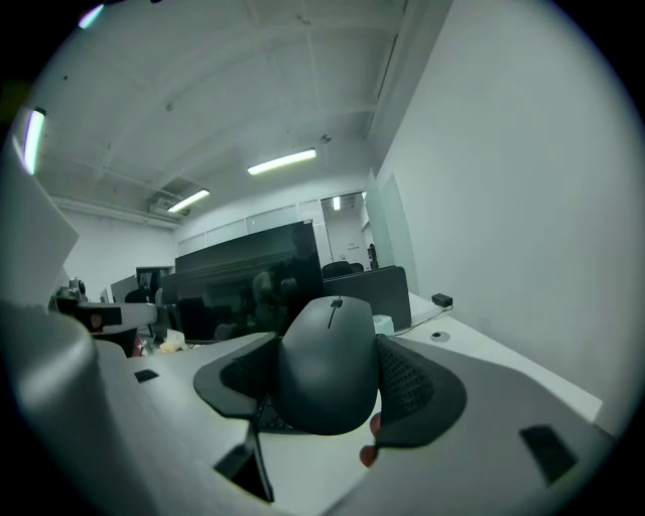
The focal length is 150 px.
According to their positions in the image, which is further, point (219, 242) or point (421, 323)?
point (219, 242)

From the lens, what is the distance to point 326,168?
132.74 inches

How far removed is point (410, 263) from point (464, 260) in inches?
41.14

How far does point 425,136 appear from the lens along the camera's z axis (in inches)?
48.14

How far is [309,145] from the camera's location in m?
3.30

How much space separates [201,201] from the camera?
11.421ft

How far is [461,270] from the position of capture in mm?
1237

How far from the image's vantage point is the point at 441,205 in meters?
1.34

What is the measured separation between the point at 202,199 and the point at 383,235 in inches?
187.93

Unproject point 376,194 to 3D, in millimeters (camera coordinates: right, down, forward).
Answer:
(887, -1111, 2424)

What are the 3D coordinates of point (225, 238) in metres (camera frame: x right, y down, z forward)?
(-2.542, -0.523, 3.481)

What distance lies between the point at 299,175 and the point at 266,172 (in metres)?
0.89

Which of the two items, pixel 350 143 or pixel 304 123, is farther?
pixel 350 143

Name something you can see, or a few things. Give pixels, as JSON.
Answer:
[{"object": "dark grey mouse", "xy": [330, 363]}]

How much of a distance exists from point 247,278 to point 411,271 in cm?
240.6

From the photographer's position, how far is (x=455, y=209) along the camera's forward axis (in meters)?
1.18

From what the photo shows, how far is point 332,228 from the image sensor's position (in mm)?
3652

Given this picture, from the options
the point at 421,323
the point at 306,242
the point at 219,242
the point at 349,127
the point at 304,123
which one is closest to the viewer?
the point at 306,242
